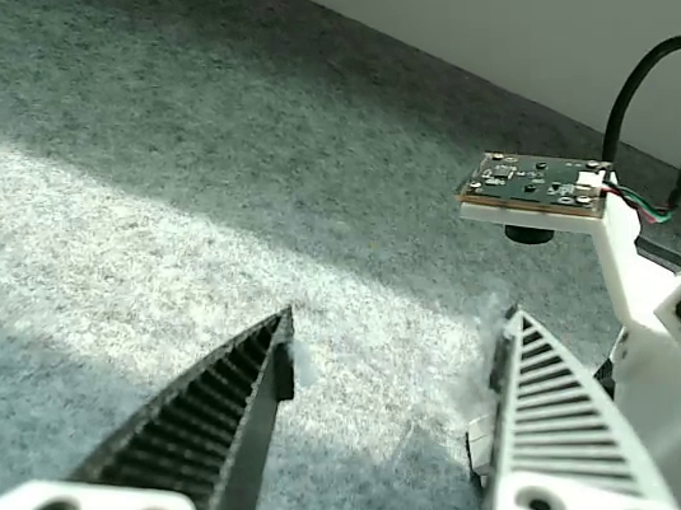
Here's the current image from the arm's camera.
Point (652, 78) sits 16.4 inches from the camera.
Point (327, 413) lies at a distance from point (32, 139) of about 6.5 inches.
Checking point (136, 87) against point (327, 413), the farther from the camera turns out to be point (136, 87).
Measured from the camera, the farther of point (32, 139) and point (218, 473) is point (32, 139).
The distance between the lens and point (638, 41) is 15.8 inches.
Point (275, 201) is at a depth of 10.6 inches.
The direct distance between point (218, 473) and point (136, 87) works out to 9.5 inches.
